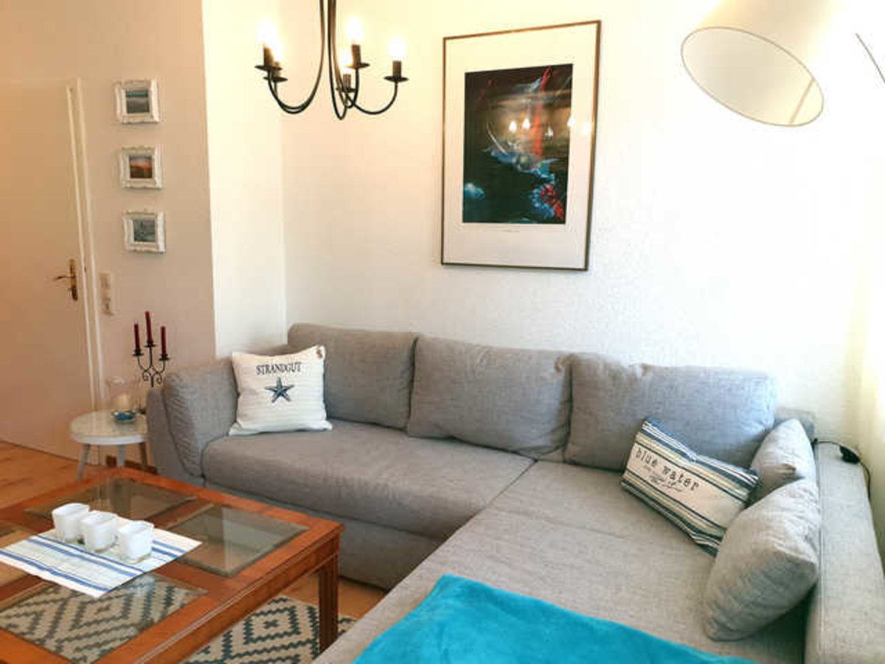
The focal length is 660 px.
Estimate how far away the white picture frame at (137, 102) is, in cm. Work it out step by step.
Edge pixels: (115, 101), (158, 101)
Actual span ≈ 20.4 cm
Span in the image = 158 − 115 = 43 px
Depth = focal length × actual span / span in the image = 660 × 20.4 / 43 = 313.1 cm
